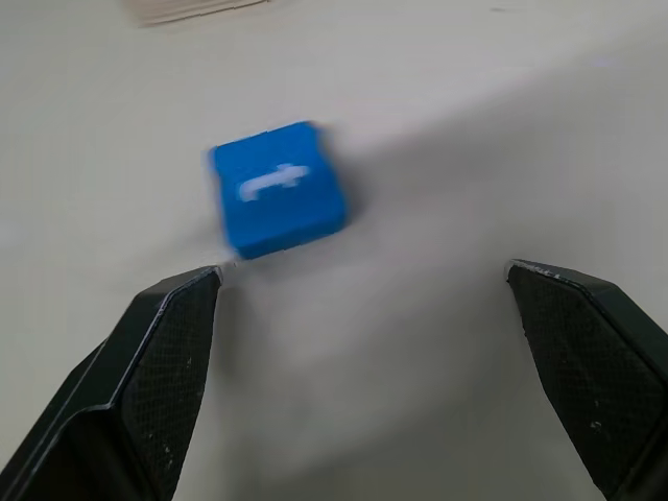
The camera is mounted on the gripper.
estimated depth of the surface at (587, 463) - 6.7 cm
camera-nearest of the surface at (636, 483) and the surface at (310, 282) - the surface at (636, 483)
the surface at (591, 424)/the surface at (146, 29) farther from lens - the surface at (146, 29)
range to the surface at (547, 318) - 8.2 cm
